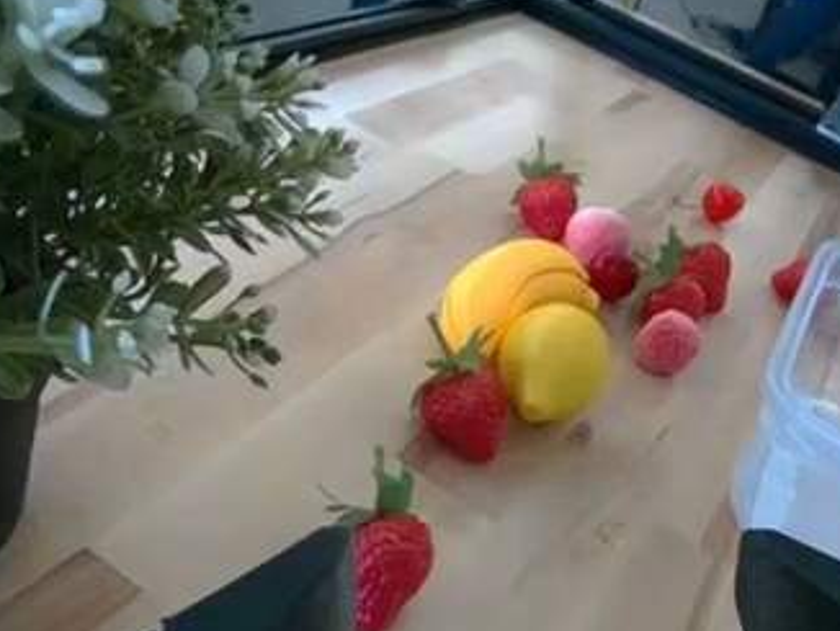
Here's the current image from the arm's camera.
Query: If the picture were reflected across its vertical centre line, is the red strawberry at x=400, y=578 then to the left or right of the yellow lemon at x=555, y=354?
Result: Right.
Query: Which way would a fan aimed from the yellow lemon at x=555, y=354 at the red strawberry at x=400, y=578 push the air, right or left as seen by the camera?
Result: Left.
